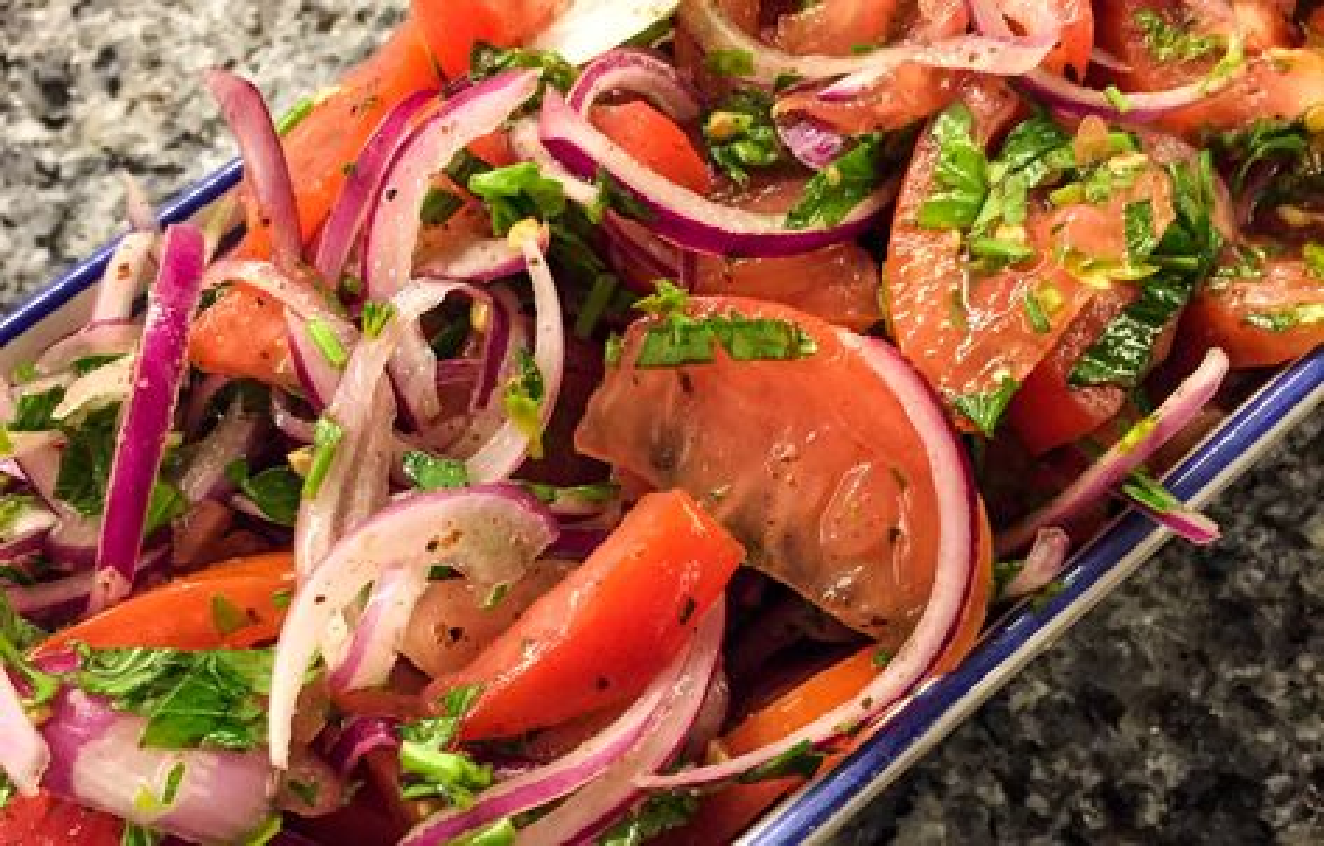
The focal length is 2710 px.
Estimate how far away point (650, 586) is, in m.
0.382
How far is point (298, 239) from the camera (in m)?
0.435
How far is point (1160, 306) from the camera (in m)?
0.403
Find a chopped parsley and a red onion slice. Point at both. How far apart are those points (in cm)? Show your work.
Chopped parsley: at (1163, 284), depth ≈ 40.4 cm
Red onion slice: at (941, 578), depth ≈ 38.2 cm
Difference across the image ≈ 5.5 cm
Depth difference = 40.4 − 38.2 = 2.2 cm
Total distance = √(difference across the image² + depth difference²) = √(5.5² + 2.2²) = 5.9 cm
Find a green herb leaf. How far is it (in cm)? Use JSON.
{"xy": [186, 693], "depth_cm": 38.6}
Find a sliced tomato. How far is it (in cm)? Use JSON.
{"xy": [785, 463], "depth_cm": 39.6}
